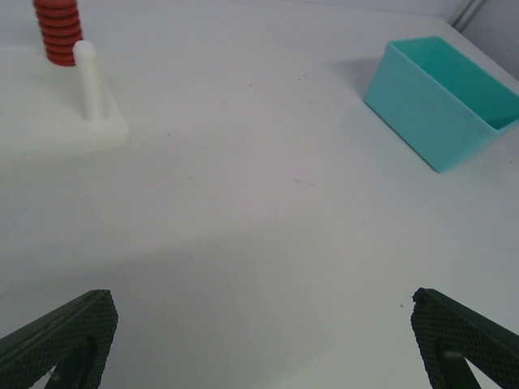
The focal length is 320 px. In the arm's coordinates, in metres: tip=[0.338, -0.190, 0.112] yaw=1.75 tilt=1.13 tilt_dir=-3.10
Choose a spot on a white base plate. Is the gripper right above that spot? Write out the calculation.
White base plate: at (44, 127)
Where the gripper would land: (211, 371)
Error right in the image ≈ -0.134 m
Error up in the image ≈ 0.146 m
Image right, in the arm's axes = (cos(yaw), sin(yaw)) = (cos(1.75), sin(1.75)) = (-0.178, 0.984)
Image up, in the arm's axes = (-sin(yaw), cos(yaw)) = (-0.984, -0.178)
Move = error right · image right + error up · image up = -0.134 · (-0.178, 0.984) + 0.146 · (-0.984, -0.178) = (-0.120, -0.158) m
New position = tip + move = (0.338, -0.190) + (-0.120, -0.158) = (0.218, -0.348) m
Distance to move = √((-0.120)² + (-0.158)²) = 0.198 m
Lined up (within 0.02 m)? 0.198 ≥ 0.02, so no
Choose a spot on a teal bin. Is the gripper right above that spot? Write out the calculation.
Teal bin: at (439, 100)
Where the gripper would land: (211, 371)
Error right in the image ≈ 0.192 m
Error up in the image ≈ 0.230 m
Image right, in the arm's axes = (cos(yaw), sin(yaw)) = (cos(1.75), sin(1.75)) = (-0.178, 0.984)
Image up, in the arm's axes = (-sin(yaw), cos(yaw)) = (-0.984, -0.178)
Move = error right · image right + error up · image up = 0.192 · (-0.178, 0.984) + 0.230 · (-0.984, -0.178) = (-0.260, 0.148) m
New position = tip + move = (0.338, -0.190) + (-0.260, 0.148) = (0.078, -0.042) m
Distance to move = √((-0.260)² + 0.148²) = 0.299 m
Lined up (within 0.02 m)? 0.299 ≥ 0.02, so no
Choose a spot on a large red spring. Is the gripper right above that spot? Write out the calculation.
Large red spring: at (58, 15)
Where the gripper would land: (211, 371)
Error right in the image ≈ -0.139 m
Error up in the image ≈ 0.215 m
Image right, in the arm's axes = (cos(yaw), sin(yaw)) = (cos(1.75), sin(1.75)) = (-0.178, 0.984)
Image up, in the arm's axes = (-sin(yaw), cos(yaw)) = (-0.984, -0.178)
Move = error right · image right + error up · image up = -0.139 · (-0.178, 0.984) + 0.215 · (-0.984, -0.178) = (-0.187, -0.175) m
New position = tip + move = (0.338, -0.190) + (-0.187, -0.175) = (0.151, -0.365) m
Distance to move = √((-0.187)² + (-0.175)²) = 0.256 m
Lined up (within 0.02 m)? 0.256 ≥ 0.02, so no
